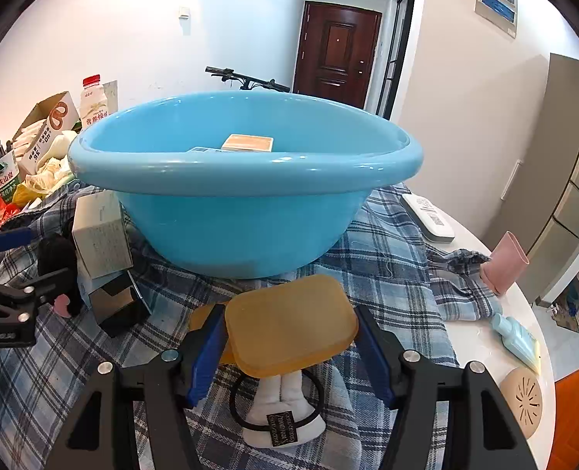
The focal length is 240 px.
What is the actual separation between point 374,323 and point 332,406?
6.3 centimetres

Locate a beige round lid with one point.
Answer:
(525,402)

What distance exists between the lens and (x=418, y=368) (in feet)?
0.201

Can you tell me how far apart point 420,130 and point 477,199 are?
2.130ft

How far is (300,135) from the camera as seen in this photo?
0.991 ft

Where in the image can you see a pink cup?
[505, 263]

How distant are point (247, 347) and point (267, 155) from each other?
0.075 m

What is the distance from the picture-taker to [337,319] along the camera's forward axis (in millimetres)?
100

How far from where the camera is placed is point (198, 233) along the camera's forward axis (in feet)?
0.417

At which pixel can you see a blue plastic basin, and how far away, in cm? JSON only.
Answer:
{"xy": [244, 218], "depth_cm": 11.8}

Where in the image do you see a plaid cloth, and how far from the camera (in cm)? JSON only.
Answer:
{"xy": [387, 257], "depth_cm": 21.4}

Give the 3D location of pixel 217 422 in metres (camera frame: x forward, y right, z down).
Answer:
(0.104, -0.043, 0.111)

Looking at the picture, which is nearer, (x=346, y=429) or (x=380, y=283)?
(x=346, y=429)

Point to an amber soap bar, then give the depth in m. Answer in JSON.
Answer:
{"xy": [291, 326], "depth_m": 0.097}

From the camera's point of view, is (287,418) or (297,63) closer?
(287,418)

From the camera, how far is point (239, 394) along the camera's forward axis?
120 mm

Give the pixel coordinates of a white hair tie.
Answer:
[279, 407]

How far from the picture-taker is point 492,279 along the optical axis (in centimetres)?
21.1

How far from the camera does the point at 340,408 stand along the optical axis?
0.345 ft

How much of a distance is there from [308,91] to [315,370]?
13.186 feet

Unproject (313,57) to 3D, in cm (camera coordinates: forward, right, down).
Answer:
(294.6, 36.4, -280.4)

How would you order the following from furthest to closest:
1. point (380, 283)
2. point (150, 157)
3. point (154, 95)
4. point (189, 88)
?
1. point (189, 88)
2. point (154, 95)
3. point (380, 283)
4. point (150, 157)

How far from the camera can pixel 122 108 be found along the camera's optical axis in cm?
74.9
